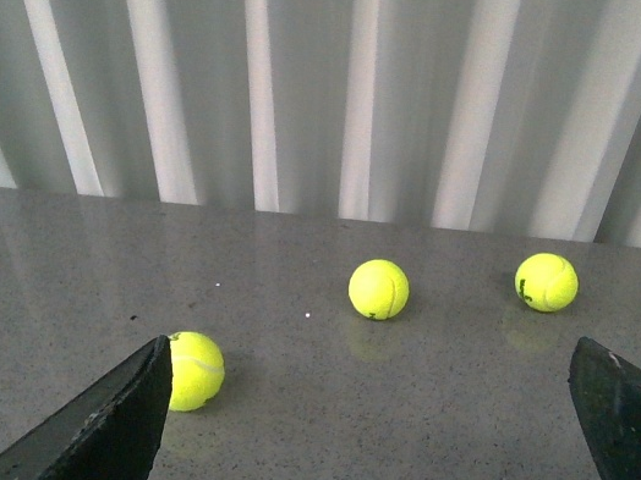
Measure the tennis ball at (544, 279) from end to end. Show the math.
True span ~ 6.8 cm
Edges: (525, 260), (568, 303)
Span in the image = sqrt((568 - 525)**2 + (303 - 260)**2) = 61 px
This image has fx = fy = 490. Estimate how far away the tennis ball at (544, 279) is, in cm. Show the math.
Distance from the camera = focal length * true span / span in the image = 490 * 6.8 / 61 = 54.6 cm
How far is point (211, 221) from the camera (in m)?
0.744
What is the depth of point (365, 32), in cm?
61.5
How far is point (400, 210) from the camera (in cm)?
76.1
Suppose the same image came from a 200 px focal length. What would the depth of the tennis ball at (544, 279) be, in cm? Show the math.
Distance from the camera = focal length * true span / span in the image = 200 * 6.8 / 61 = 22.3 cm
